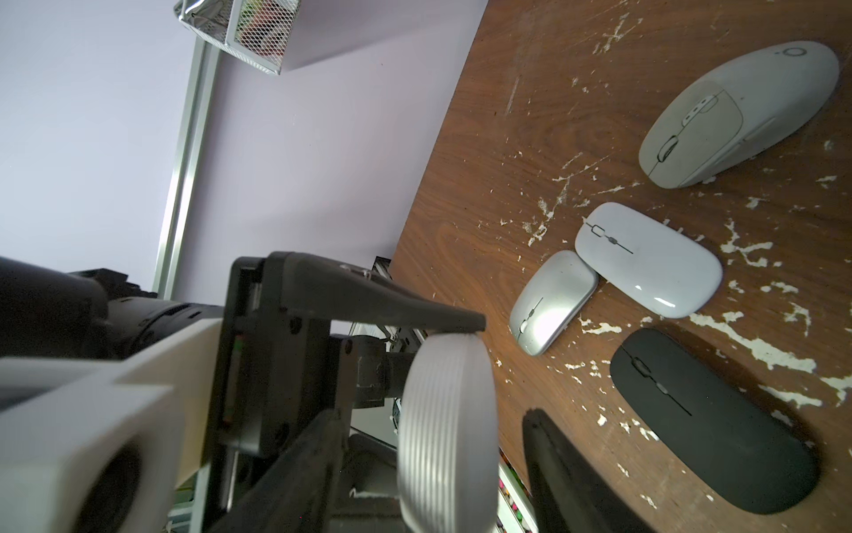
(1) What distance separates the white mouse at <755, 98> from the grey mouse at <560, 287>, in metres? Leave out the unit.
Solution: 0.178
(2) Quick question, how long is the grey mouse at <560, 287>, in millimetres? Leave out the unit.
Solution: 101
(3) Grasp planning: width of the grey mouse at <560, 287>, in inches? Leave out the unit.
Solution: 2.1
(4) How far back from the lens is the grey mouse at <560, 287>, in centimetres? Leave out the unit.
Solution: 29.2
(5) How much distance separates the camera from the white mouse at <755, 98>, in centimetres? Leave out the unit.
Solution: 19.2
